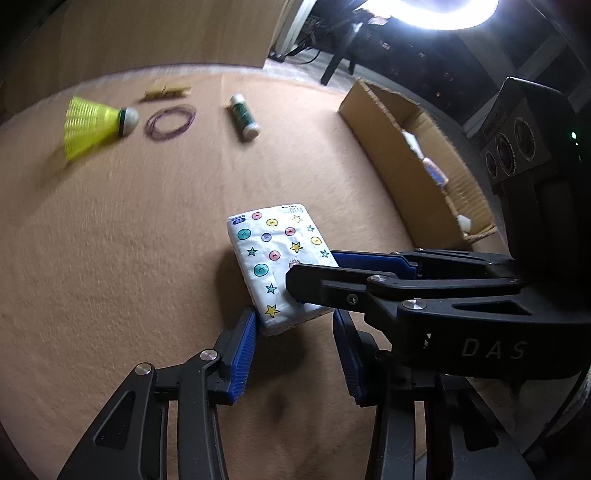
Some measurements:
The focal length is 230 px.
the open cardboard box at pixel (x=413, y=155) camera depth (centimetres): 20.3
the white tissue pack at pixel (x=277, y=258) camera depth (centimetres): 12.6
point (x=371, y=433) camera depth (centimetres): 13.4
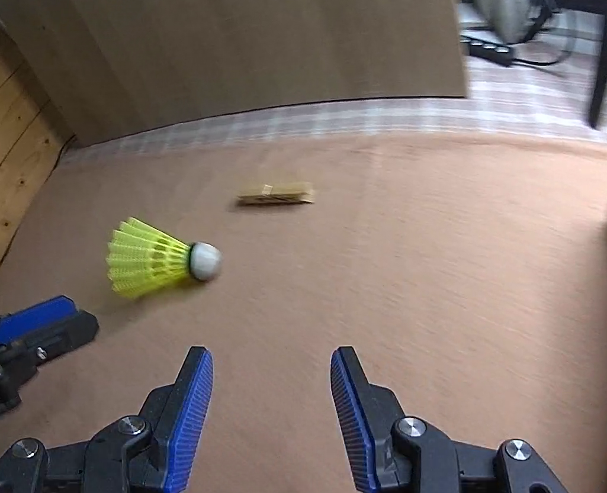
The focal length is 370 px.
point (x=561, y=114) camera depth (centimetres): 23.2
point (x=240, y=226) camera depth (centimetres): 28.3
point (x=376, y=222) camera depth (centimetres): 24.1
